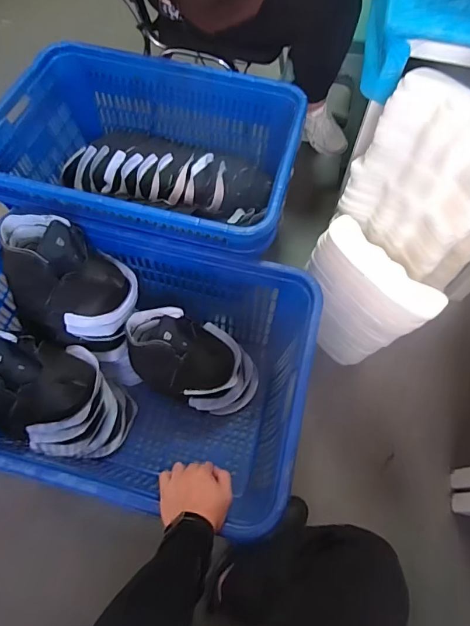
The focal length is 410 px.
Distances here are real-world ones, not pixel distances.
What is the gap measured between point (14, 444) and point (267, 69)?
5.383ft

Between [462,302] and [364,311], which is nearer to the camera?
[364,311]

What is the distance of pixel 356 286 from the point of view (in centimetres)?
88.7

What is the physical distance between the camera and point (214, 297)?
1088 mm

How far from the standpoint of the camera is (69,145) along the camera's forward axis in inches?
50.84

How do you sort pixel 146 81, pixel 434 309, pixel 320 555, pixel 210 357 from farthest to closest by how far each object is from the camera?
pixel 146 81 > pixel 210 357 > pixel 434 309 > pixel 320 555

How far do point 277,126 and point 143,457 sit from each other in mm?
980

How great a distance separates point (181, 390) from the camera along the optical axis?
1.052 meters

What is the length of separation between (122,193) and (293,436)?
848mm

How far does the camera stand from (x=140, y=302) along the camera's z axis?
109.5 cm

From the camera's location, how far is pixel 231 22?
3.528 ft

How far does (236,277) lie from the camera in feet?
3.300

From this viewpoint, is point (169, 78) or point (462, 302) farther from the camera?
point (462, 302)

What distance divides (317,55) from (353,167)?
543 mm

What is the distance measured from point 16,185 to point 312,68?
94.0 cm

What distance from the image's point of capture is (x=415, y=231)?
93.4cm

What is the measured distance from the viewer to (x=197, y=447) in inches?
44.59

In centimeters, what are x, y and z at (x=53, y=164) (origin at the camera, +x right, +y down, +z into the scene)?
(-55.2, -45.7, 124.3)

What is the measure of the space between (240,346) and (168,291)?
258 millimetres

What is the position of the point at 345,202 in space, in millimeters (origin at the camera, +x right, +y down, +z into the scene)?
(282, -286, 1019)

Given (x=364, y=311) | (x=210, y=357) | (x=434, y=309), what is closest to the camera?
(x=434, y=309)

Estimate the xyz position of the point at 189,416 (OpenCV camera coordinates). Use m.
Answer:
(-0.120, 0.270, 1.163)

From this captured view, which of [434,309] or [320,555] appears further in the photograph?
[434,309]
